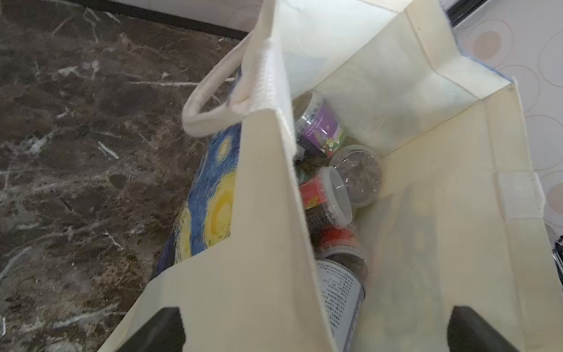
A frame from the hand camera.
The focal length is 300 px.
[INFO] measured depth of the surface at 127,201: 35 cm
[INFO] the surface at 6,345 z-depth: 28 cm
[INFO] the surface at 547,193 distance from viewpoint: 54 cm
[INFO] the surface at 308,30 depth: 26 cm
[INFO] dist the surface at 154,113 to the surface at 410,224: 34 cm
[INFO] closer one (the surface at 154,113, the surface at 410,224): the surface at 410,224
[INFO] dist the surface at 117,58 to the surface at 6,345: 30 cm
